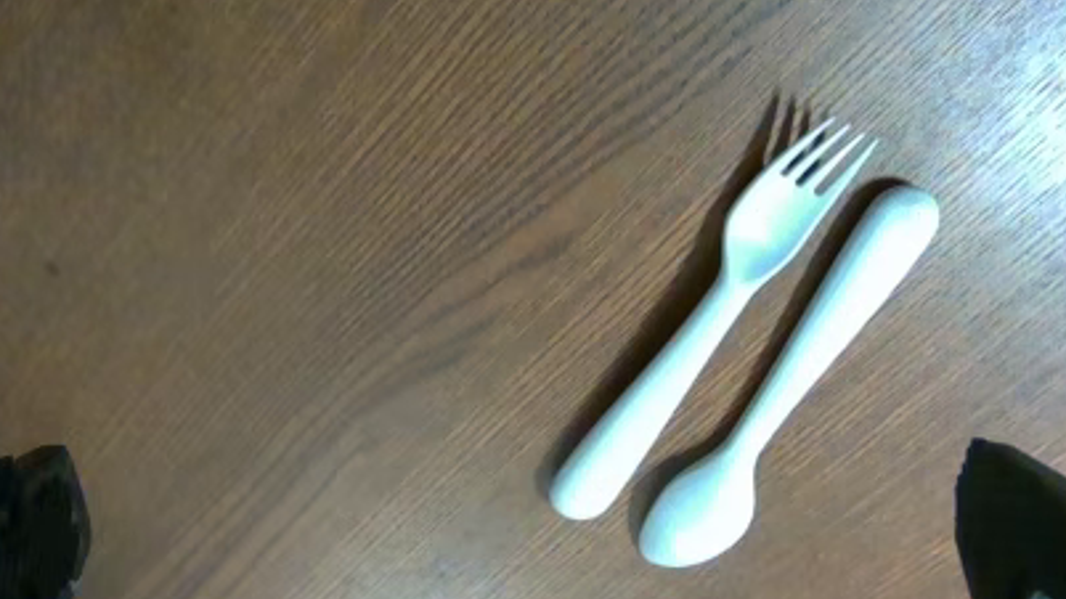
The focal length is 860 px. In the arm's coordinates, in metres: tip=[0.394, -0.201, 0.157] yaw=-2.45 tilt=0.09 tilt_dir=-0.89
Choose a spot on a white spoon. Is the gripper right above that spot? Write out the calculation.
White spoon: pixel (799, 367)
Spot straight below the gripper: (501, 114)
Error right in the image: about 0.096 m
Error up in the image: about -0.082 m
Image right, in the arm's axes = (cos(yaw), sin(yaw)) = (cos(-2.45), sin(-2.45)) = (-0.770, -0.638)
Image up, in the arm's axes = (-sin(yaw), cos(yaw)) = (0.638, -0.770)
Move = error right * image right + error up * image up = 0.096 * (-0.770, -0.638) + (-0.082) * (0.638, -0.770) = (-0.126, 0.002) m
New position = tip + move = (0.394, -0.201) + (-0.126, 0.002) = (0.268, -0.199) m
Distance to move = sqrt((-0.126)^2 + 0.002^2) = 0.126 m
Lined up (within 0.02 m)? 0.126 >= 0.02, so no
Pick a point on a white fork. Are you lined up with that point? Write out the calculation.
White fork: pixel (722, 316)
Spot straight below the gripper: (501, 114)
Error right in the image: about 0.068 m
Error up in the image: about -0.062 m
Image right, in the arm's axes = (cos(yaw), sin(yaw)) = (cos(-2.45), sin(-2.45)) = (-0.770, -0.638)
Image up, in the arm's axes = (-sin(yaw), cos(yaw)) = (0.638, -0.770)
Move = error right * image right + error up * image up = 0.068 * (-0.770, -0.638) + (-0.062) * (0.638, -0.770) = (-0.092, 0.004) m
New position = tip + move = (0.394, -0.201) + (-0.092, 0.004) = (0.302, -0.197) m
Distance to move = sqrt((-0.092)^2 + 0.004^2) = 0.092 m
Lined up (within 0.02 m)? 0.092 >= 0.02, so no
